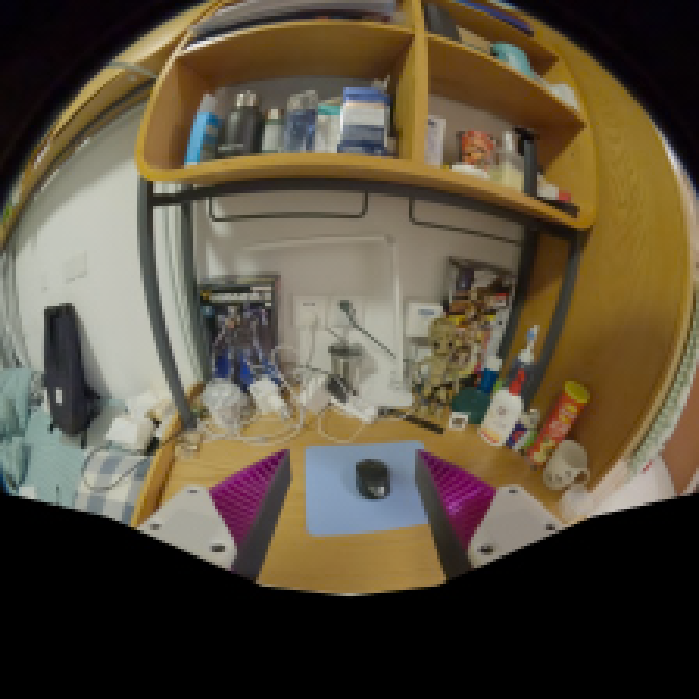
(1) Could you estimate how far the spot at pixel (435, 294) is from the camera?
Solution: 69.3 centimeters
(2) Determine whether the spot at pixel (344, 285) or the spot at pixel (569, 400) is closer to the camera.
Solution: the spot at pixel (569, 400)
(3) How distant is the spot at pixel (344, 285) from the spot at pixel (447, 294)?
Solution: 26.1 centimeters
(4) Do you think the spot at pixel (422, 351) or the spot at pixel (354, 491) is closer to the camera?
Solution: the spot at pixel (354, 491)
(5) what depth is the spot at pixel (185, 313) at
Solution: 63.9 centimeters
